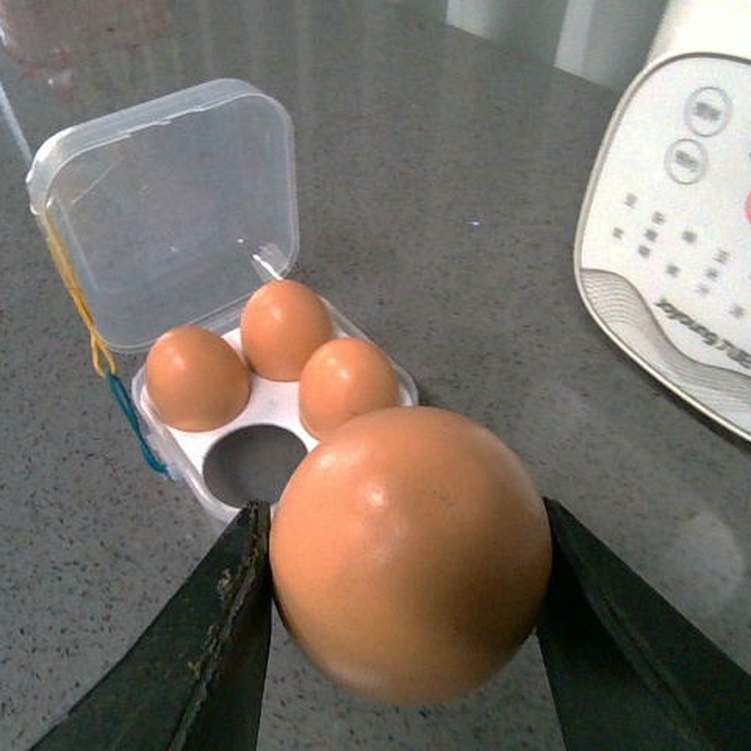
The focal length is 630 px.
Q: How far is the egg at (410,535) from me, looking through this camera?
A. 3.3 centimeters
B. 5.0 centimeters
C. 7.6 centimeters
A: C.
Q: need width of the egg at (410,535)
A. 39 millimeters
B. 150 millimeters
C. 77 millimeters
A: A.
